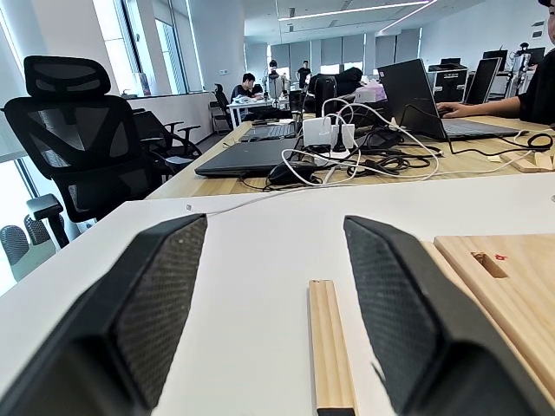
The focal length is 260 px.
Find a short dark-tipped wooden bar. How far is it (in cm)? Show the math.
Location: (330, 347)
Edges: (311, 349), (345, 346)
Apparent size = sqrt((345 - 311)**2 + (349 - 346)**2) = 34 px
Actual size ~ 2.4 cm
Distance from the camera = focal length * actual size / apparent size = 260 * 2.4 / 34 = 18.4 cm
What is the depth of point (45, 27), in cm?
108.2
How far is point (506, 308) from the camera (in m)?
0.19
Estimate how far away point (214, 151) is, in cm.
95.8
